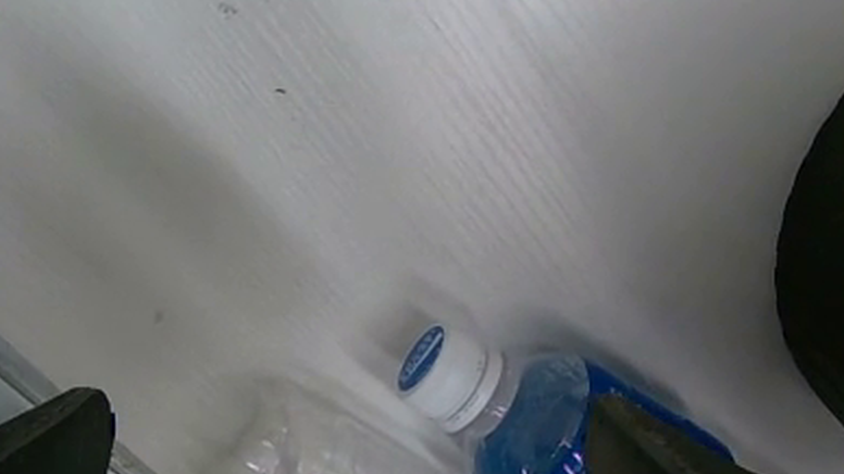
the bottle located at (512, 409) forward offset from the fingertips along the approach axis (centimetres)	8
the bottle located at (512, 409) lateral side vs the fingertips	right
